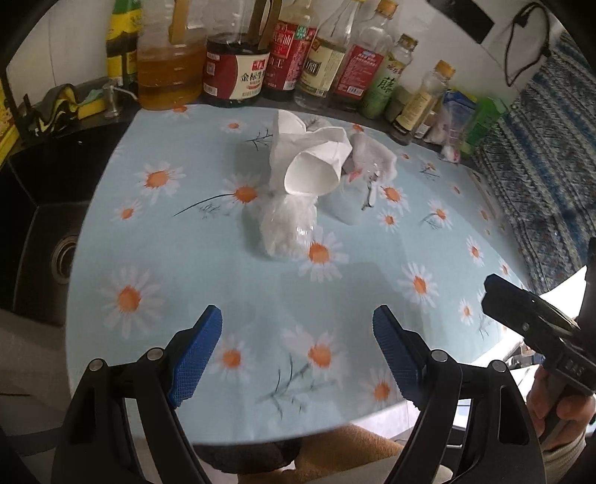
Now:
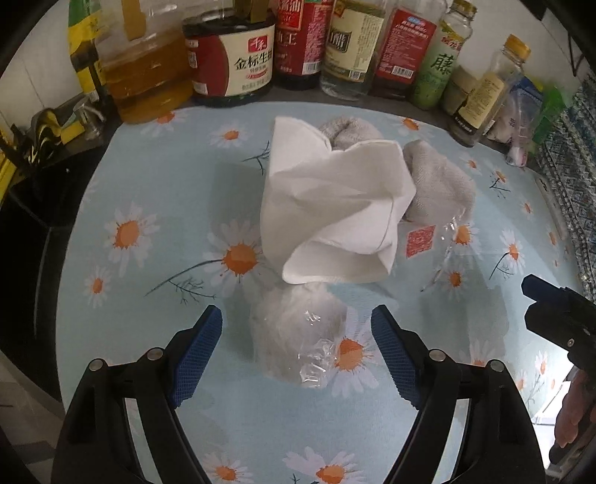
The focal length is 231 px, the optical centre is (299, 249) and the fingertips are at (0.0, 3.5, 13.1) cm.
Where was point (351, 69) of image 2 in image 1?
[318, 88]
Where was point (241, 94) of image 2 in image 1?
[240, 99]
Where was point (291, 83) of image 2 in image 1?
[273, 96]
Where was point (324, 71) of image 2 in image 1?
[298, 88]
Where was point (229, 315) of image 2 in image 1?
[238, 224]
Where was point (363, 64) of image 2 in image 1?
[326, 84]
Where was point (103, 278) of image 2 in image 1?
[133, 207]
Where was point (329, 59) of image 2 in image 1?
[303, 80]
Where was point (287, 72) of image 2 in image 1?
[272, 87]
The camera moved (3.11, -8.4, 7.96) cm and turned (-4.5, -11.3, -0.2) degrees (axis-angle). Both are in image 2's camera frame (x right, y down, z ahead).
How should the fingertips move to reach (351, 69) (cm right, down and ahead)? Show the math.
Match in image 1: (318, 88)
Lens distortion: too large to triangulate
Depth ≈ 19.5 cm
Right of the camera ≈ 5.9 cm
Down from the camera ≈ -20.1 cm
From the fingertips = (right, down, depth) − fingertips = (5.9, -20.1, 19.5) − (0.0, 3.5, 13.1) = (5.9, -23.6, 6.4) cm
If I closed now, would that point be between the fingertips? no
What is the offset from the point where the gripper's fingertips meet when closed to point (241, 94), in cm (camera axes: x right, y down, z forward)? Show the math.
Match in image 1: (240, 99)
Lens distortion: too large to triangulate
Depth ≈ 20.7 cm
Right of the camera ≈ -6.3 cm
Down from the camera ≈ -17.1 cm
From the fingertips = (right, down, depth) − fingertips = (-6.3, -17.1, 20.7) − (0.0, 3.5, 13.1) = (-6.3, -20.6, 7.6) cm
If I closed now, would that point be between the fingertips? no
